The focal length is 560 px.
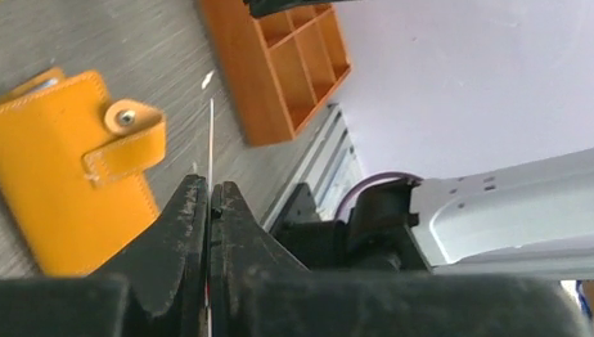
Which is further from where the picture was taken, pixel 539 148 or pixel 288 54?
pixel 539 148

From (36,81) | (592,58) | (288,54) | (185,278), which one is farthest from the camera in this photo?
(592,58)

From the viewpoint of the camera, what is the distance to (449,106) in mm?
785

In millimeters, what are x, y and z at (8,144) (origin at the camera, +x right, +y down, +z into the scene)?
(-148, -12, 267)

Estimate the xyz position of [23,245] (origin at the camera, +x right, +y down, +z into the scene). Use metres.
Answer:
(-0.152, 0.043, 0.294)

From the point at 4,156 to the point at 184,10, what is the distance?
25.8 centimetres

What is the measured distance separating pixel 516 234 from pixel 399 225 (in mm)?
89

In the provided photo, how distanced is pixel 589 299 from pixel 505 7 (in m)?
0.895

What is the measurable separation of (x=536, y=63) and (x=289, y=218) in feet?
1.214

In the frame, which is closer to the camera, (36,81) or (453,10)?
(36,81)

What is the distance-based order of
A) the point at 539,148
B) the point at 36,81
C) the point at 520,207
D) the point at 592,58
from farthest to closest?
1. the point at 539,148
2. the point at 592,58
3. the point at 520,207
4. the point at 36,81

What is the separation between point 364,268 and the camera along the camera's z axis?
1.675 ft

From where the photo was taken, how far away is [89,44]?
36.3 cm

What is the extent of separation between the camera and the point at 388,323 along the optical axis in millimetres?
34

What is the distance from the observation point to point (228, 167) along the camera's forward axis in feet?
1.695

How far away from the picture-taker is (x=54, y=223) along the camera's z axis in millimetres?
285

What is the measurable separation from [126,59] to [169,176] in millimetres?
97

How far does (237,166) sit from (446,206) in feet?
0.616

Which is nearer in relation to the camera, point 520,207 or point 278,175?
point 520,207

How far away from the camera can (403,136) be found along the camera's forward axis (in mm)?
829

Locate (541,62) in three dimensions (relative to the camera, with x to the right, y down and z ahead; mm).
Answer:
(296, -132, 719)

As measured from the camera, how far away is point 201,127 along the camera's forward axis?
0.482 metres

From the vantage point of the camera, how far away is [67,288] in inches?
1.29
